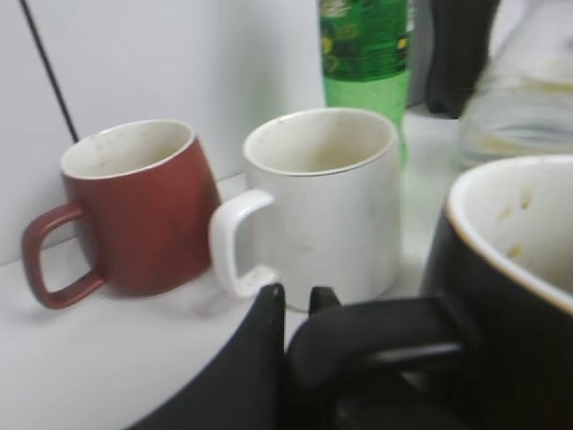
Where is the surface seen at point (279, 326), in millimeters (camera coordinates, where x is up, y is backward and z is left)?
(-27, -95, 1)

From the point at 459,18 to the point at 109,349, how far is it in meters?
0.383

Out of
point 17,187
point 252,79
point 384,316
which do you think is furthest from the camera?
point 252,79

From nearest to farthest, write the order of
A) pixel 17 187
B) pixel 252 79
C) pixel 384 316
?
pixel 384 316
pixel 17 187
pixel 252 79

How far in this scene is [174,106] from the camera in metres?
0.345

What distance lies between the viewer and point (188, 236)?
258mm

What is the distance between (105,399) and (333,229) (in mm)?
135

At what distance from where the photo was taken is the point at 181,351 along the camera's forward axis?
0.229 meters

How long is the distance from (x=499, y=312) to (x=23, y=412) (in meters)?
0.231

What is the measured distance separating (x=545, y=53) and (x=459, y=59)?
293mm

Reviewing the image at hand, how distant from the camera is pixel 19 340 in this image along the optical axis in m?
0.251

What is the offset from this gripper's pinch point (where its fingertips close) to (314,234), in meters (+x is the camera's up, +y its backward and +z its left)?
(0.018, -0.095, -0.011)

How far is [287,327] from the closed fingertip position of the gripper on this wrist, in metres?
0.117

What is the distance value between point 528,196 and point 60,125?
0.301 metres

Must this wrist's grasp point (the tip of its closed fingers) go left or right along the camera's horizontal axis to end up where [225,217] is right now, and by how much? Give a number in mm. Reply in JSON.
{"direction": "left", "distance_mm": 32}

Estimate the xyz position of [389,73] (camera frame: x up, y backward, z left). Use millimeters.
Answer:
(79, -277, -64)

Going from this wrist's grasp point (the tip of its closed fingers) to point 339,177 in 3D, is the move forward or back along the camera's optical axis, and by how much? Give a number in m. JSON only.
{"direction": "forward", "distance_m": 0.082}

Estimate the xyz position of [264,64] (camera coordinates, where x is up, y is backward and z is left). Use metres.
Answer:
(0.114, -0.373, 0.019)

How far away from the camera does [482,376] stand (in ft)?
0.210

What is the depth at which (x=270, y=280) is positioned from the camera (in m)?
0.234

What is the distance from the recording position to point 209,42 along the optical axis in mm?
341

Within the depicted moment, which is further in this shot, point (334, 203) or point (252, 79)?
point (252, 79)

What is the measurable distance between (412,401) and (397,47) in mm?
244

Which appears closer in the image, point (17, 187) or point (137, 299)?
point (137, 299)

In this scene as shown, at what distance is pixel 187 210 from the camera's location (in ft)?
0.833

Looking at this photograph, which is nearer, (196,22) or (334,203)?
(334,203)

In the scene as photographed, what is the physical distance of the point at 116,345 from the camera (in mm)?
239
